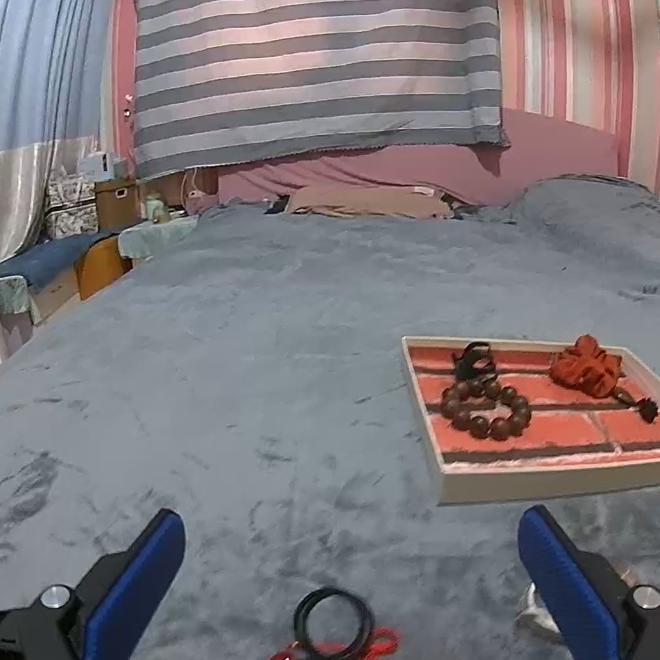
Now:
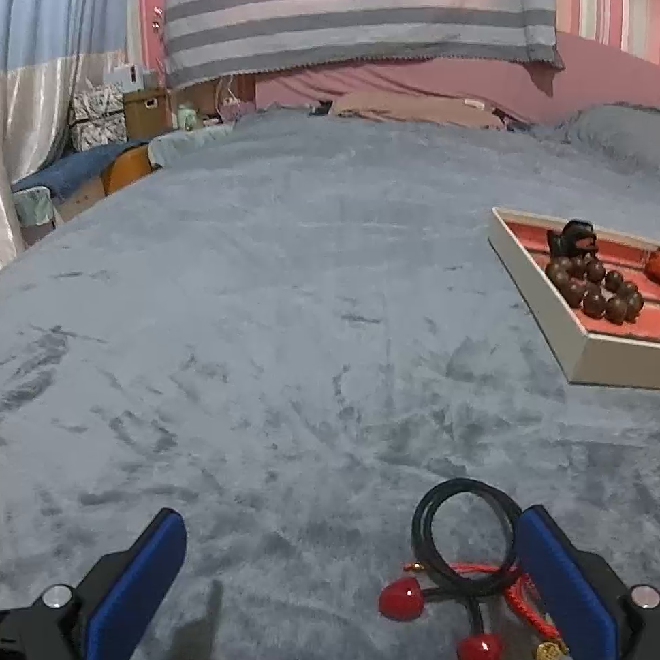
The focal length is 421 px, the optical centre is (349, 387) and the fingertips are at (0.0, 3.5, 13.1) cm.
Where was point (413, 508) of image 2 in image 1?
[295, 607]
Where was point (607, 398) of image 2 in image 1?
[469, 515]
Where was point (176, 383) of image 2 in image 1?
[139, 510]
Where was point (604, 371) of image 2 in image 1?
[467, 494]
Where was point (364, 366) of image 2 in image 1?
[273, 501]
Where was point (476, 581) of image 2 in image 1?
[331, 656]
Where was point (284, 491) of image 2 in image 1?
[212, 594]
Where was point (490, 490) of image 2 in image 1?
[351, 595]
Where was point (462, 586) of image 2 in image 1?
[323, 658]
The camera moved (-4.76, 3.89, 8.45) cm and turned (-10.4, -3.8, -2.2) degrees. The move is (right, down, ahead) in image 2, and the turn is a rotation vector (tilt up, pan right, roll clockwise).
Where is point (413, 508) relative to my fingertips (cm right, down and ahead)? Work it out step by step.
Match in image 1: (295, 607)
Lens distortion: too large to triangulate
Depth: about 17.1 cm
Right of the camera: about 2.7 cm
Down from the camera: about 5.1 cm
Offset = (right, down, depth) - fingertips = (2.7, 5.1, 17.1) - (0.0, 3.5, 13.1) = (2.7, 1.6, 4.0) cm
Between the fingers? no
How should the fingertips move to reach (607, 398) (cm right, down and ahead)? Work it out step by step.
Match in image 1: (469, 515)
Lens distortion: too large to triangulate
Depth: about 21.9 cm
Right of the camera: about 15.5 cm
Down from the camera: about 0.7 cm
Offset = (right, down, depth) - fingertips = (15.5, 0.7, 21.9) - (0.0, 3.5, 13.1) = (15.5, -2.8, 8.8) cm
Between the fingers? no
